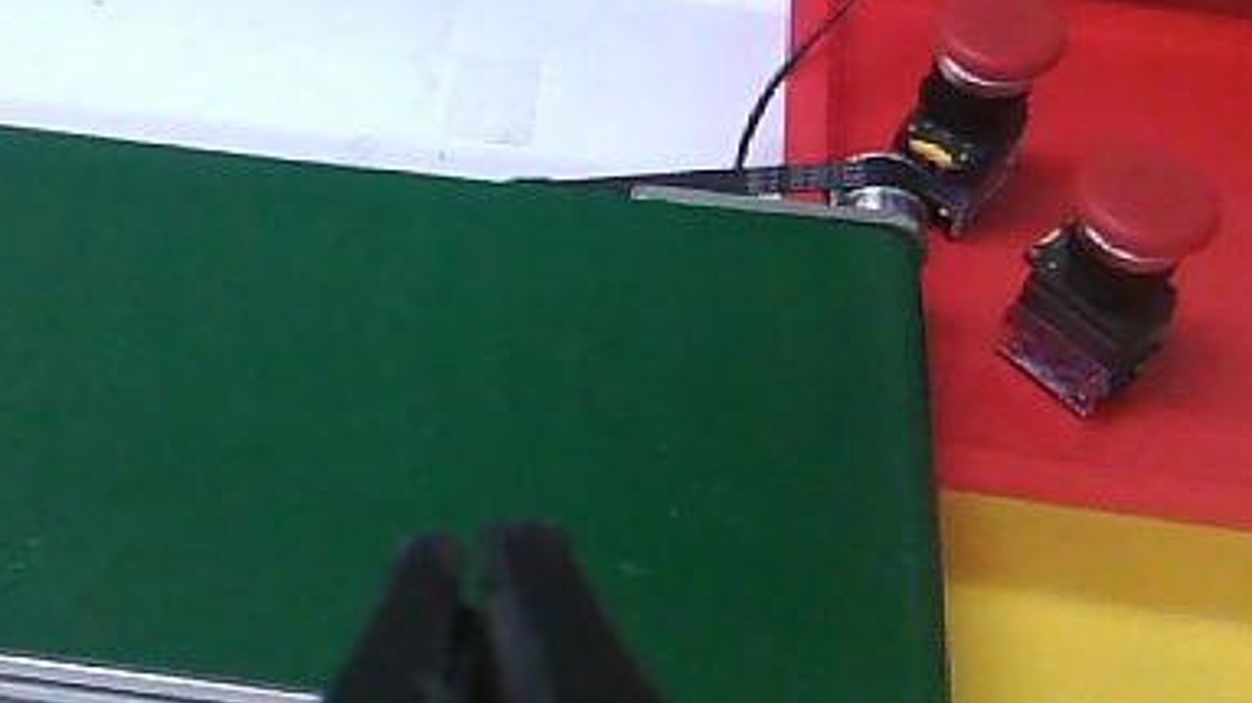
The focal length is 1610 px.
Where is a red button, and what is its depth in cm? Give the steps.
Location: (1149, 207)
Edge pixels: (1080, 209), (1220, 209)
Size in the image = 1220 - 1080 = 140 px
True size ≈ 3.5 cm
Distance = focal length · true size / size in the image = 1610 · 3.5 / 140 = 40.2 cm
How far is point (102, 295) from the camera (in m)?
0.403
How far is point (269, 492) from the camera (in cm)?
37.0
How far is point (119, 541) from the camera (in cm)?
36.1
